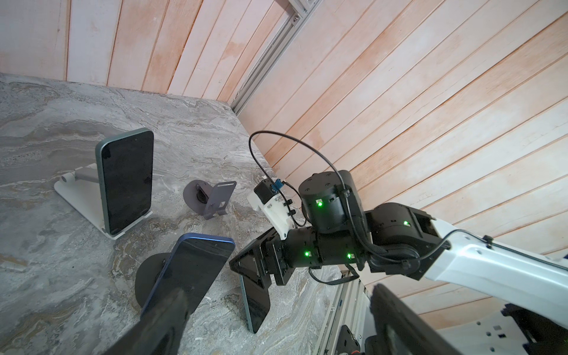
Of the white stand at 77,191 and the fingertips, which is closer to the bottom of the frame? the fingertips
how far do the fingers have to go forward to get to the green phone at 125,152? 17.3 cm
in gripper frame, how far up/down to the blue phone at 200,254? 9.2 cm down
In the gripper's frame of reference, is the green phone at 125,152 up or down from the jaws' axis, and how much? 1.1 cm up
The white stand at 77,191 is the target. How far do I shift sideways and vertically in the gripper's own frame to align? 29.6 cm left; 5.5 cm down
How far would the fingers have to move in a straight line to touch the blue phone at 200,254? 17.6 cm
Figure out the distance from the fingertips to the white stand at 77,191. 36.2 cm
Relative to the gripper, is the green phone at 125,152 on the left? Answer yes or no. yes
